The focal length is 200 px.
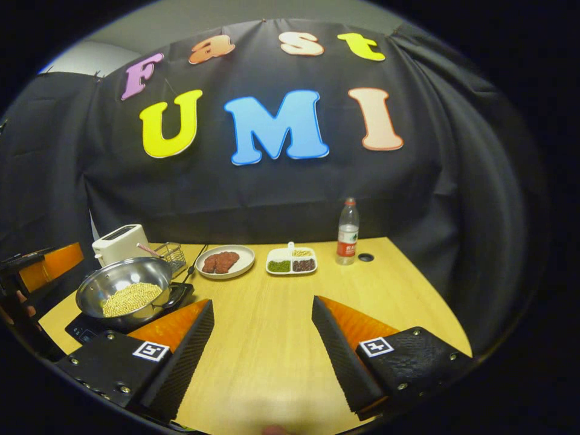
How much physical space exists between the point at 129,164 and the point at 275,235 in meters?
0.752

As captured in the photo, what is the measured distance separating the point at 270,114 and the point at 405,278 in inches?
29.50

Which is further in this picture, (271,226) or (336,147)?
(271,226)

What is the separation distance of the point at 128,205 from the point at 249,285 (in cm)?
70.9

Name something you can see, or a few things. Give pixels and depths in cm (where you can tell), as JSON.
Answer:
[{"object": "clear plastic bottle", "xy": [348, 232]}, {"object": "small wire basket", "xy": [171, 253]}, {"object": "round plate", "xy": [226, 261], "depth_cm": 60.1}, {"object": "white divided dish", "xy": [291, 261], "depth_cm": 60.8}]

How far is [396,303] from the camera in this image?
38.9 cm

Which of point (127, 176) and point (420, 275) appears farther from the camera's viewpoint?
point (127, 176)

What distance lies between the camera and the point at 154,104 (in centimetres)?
56.5

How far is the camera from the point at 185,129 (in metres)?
0.620

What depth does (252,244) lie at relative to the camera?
754 millimetres

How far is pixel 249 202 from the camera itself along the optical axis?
2.308ft

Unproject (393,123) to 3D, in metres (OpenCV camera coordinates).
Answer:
(0.414, -0.402, 0.590)

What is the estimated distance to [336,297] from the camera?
0.444m

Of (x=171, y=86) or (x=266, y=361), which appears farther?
(x=171, y=86)

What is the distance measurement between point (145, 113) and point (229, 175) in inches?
21.63

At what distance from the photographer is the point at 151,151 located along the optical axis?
63.2cm

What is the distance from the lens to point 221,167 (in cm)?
66.7

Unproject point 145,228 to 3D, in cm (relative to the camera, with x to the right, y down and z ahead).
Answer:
(-66.5, 5.3, 72.7)
